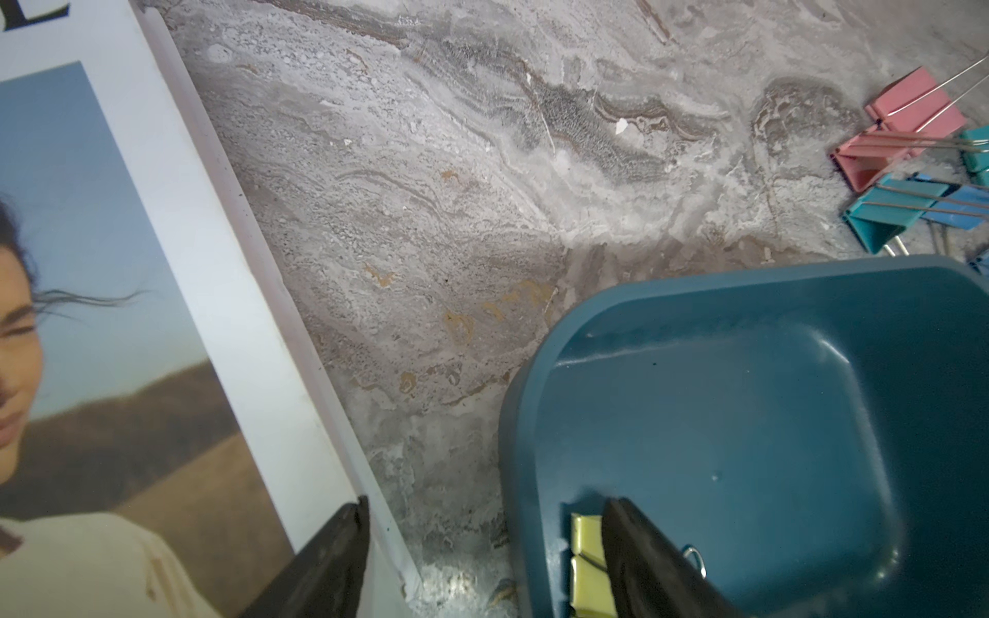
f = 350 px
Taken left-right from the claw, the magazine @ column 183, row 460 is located 83 mm left.
